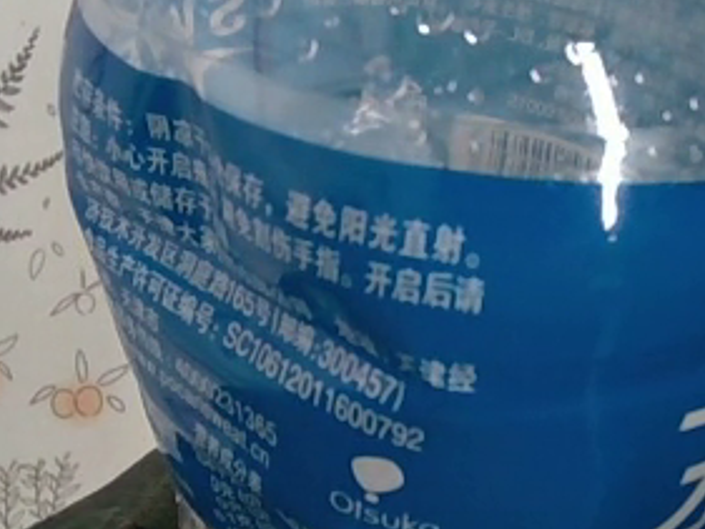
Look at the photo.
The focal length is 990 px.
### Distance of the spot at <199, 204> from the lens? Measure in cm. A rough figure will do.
About 6cm.

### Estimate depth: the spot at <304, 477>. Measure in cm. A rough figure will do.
About 7cm.

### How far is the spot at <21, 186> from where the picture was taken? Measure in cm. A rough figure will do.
About 33cm.

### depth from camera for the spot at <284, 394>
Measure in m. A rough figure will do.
About 0.06m.

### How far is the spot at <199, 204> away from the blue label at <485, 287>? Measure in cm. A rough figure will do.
About 2cm.

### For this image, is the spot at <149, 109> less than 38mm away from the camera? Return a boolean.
False

